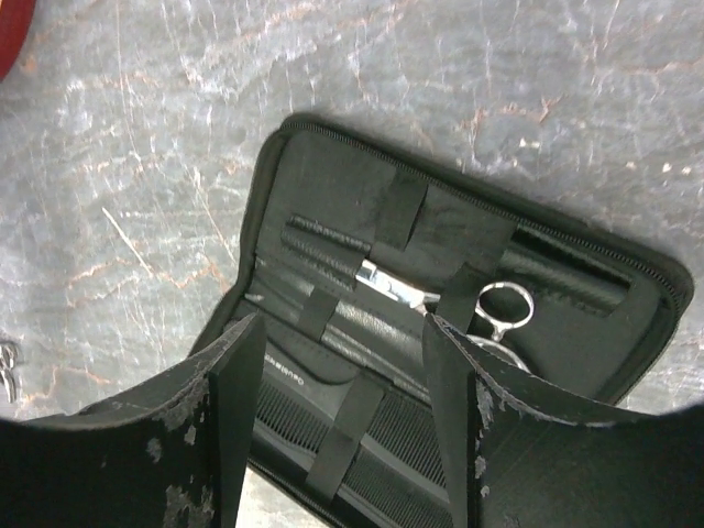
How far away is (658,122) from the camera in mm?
185

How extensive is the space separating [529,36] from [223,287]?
0.234 m

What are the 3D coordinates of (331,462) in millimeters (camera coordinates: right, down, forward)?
(-11, 114, 247)

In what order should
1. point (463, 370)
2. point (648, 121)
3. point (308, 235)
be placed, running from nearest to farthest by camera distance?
point (463, 370), point (648, 121), point (308, 235)

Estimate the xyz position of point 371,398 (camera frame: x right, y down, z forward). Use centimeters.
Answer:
(1.2, 7.7, 24.7)

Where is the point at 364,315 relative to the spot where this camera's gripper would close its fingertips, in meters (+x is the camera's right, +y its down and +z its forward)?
(0.010, 0.008, 0.102)

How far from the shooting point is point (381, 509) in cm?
23.7

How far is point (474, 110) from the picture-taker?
0.703 feet

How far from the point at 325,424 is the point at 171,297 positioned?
6.10 inches

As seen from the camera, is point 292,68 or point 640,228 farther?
point 292,68

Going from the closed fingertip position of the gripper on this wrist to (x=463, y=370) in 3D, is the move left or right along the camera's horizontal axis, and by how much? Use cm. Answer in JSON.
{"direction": "right", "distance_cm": 2.8}

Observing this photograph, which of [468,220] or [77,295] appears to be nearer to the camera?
[468,220]

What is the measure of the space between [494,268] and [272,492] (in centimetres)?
23.3

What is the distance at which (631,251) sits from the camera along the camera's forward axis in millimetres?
185

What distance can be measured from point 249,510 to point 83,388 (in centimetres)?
19.3

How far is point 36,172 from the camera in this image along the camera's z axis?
1.193 feet

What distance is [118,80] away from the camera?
0.308 metres

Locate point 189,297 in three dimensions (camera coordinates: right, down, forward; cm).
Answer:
(-11.7, 2.4, 31.5)

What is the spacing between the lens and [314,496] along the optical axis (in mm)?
246

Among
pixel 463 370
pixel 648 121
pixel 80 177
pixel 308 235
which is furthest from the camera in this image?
pixel 80 177

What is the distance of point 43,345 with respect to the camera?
0.403m

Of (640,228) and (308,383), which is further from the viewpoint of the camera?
(308,383)

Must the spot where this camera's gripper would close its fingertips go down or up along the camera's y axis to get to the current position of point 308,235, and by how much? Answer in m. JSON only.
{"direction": "up", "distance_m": 0.038}

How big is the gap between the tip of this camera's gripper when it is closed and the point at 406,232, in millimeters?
90

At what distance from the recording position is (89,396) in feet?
1.267

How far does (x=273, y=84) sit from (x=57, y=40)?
0.661 feet

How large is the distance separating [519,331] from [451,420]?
116 mm
